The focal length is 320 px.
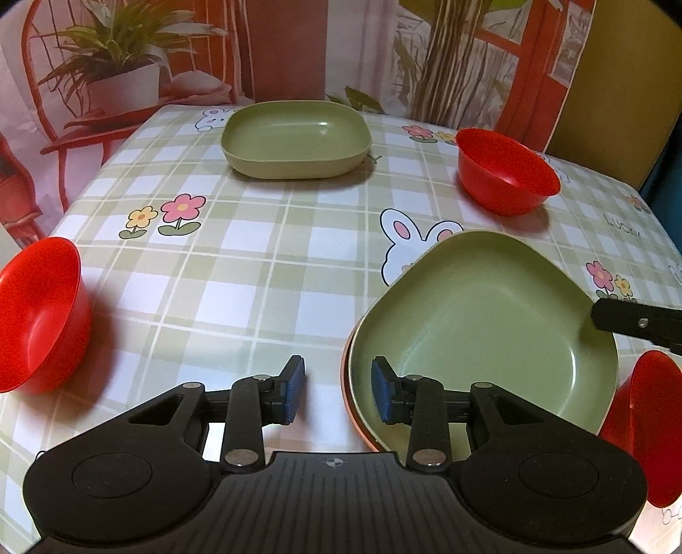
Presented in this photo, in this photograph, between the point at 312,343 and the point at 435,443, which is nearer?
the point at 435,443

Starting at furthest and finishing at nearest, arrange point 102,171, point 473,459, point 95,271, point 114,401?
1. point 102,171
2. point 95,271
3. point 114,401
4. point 473,459

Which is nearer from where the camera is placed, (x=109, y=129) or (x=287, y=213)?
(x=287, y=213)

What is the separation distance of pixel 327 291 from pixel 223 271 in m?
0.074

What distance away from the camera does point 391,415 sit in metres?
0.108

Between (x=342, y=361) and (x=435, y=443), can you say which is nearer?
(x=435, y=443)

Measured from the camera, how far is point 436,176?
0.306 meters

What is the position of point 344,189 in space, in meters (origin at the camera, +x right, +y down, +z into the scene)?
(0.008, -0.088, 0.276)

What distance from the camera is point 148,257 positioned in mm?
215

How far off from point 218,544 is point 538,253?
7.75 inches

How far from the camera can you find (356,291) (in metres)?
0.212

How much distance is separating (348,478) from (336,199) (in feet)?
0.791

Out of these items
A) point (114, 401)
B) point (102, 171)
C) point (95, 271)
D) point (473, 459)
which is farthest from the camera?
point (102, 171)

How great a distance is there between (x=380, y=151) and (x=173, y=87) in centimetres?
35.9

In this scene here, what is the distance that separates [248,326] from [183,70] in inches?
17.16

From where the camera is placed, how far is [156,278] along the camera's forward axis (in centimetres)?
20.5

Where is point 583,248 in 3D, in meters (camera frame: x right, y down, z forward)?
(0.270, -0.043, 0.267)

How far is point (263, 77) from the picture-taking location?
399 mm

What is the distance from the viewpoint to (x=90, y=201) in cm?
25.3

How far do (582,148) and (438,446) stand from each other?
24.97 inches

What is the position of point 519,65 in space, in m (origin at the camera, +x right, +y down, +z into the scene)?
(0.275, -0.332, 0.328)

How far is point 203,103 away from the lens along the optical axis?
42.5cm

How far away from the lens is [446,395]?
98 millimetres
